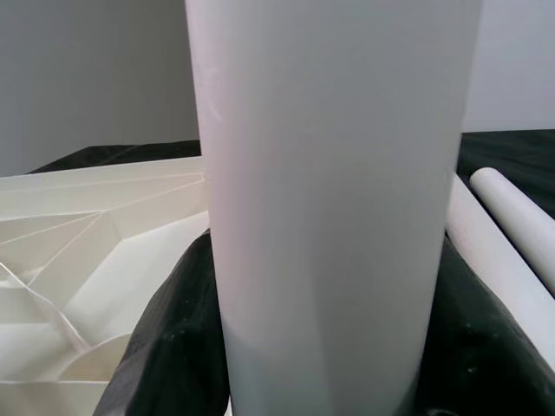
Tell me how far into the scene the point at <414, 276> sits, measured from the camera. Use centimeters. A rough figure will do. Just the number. 6
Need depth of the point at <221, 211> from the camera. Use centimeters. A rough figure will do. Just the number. 6
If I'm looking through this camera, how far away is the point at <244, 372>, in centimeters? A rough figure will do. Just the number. 6
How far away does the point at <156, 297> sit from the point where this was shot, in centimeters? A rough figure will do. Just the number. 6
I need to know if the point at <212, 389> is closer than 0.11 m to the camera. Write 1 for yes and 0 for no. 1
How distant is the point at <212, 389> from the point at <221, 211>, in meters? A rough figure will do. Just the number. 0.03
